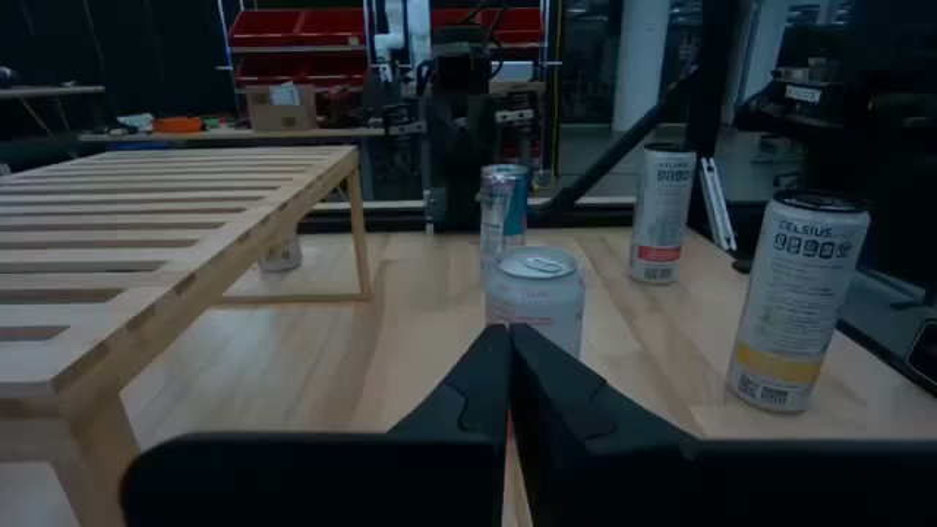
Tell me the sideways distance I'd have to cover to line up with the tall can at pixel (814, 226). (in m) 0.204 m right.
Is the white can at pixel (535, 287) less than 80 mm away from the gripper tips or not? No.
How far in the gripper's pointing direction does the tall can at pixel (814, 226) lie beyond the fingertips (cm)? 18.9 cm.
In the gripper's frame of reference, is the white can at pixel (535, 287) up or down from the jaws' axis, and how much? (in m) 0.053 m down.
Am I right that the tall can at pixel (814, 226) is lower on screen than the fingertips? No.
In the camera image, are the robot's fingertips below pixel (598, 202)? Yes.
